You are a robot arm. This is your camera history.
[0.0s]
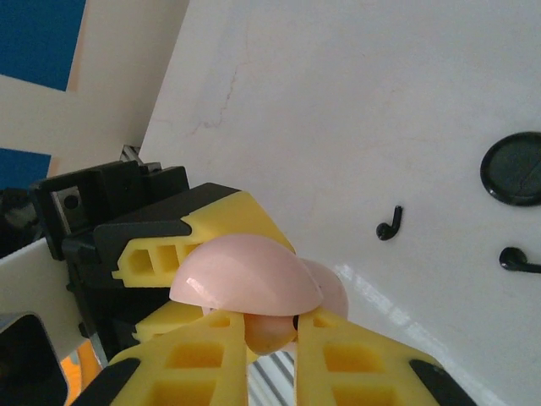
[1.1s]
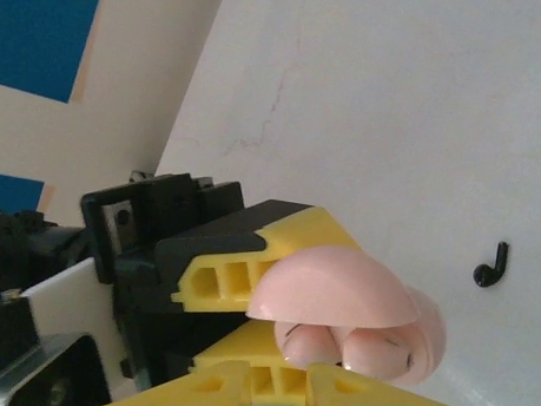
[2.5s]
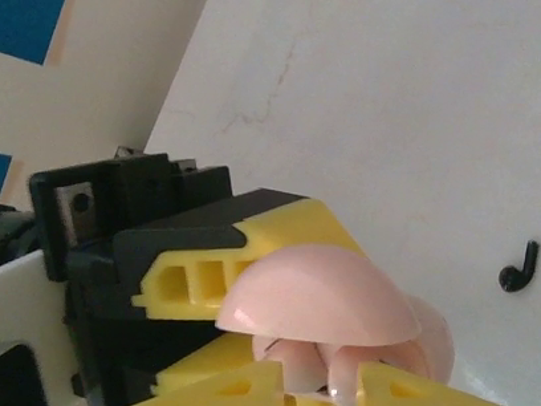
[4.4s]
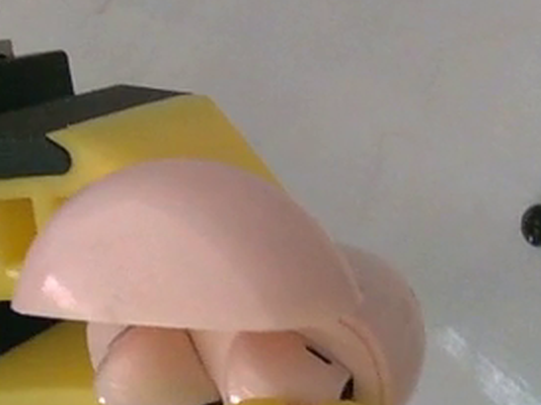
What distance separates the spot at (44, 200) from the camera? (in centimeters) 11.8 centimeters
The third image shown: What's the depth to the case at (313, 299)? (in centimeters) 10.3 centimeters
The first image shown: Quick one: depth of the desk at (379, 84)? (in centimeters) 30.2 centimeters
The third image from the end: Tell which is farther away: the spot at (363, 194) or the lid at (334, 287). The spot at (363, 194)
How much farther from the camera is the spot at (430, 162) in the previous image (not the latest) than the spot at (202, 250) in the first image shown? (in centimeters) 25.5 centimeters
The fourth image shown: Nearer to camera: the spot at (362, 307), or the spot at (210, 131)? The spot at (362, 307)
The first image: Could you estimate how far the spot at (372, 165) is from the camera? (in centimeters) 30.3 centimeters
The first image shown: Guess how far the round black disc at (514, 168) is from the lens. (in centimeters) 21.5 centimeters
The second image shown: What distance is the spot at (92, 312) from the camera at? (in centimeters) 18.0 centimeters
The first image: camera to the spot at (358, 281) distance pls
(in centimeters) 30.5 centimeters
